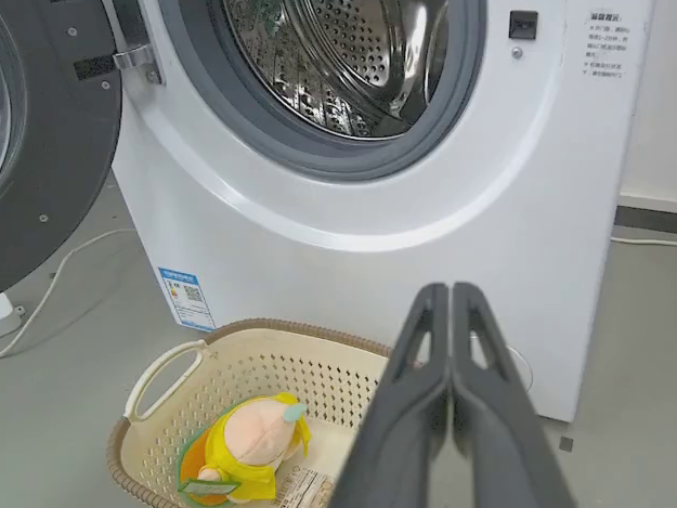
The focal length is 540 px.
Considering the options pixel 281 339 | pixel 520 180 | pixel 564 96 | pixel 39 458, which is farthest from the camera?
pixel 39 458

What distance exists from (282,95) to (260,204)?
136mm

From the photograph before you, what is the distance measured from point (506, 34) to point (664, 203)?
69.6 cm

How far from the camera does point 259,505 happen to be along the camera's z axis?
614 mm

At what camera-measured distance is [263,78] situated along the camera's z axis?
67.4 centimetres

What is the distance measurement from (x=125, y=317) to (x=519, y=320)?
69.8 centimetres

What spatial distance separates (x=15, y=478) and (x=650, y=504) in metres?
0.77

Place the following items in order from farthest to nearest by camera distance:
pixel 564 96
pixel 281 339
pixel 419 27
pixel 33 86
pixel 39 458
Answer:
pixel 419 27, pixel 39 458, pixel 281 339, pixel 33 86, pixel 564 96

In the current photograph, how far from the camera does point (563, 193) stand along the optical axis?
1.488ft

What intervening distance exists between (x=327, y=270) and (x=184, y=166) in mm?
207

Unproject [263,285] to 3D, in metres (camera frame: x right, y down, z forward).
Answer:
(-0.095, 0.041, 0.724)

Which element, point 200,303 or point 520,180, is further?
point 200,303

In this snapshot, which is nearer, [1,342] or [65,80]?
[65,80]

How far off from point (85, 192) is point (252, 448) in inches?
12.99

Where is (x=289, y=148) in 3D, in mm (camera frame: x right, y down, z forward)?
(-52, -116, 611)

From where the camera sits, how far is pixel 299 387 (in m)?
0.69

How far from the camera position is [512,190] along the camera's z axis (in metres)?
0.48

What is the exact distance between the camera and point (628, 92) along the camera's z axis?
384 mm

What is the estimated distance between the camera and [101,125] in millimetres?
611

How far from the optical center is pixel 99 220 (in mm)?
1308

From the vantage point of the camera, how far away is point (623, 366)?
70.8 cm

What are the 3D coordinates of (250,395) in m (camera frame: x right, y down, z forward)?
(-0.109, 0.180, 0.705)

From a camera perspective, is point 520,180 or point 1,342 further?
point 1,342
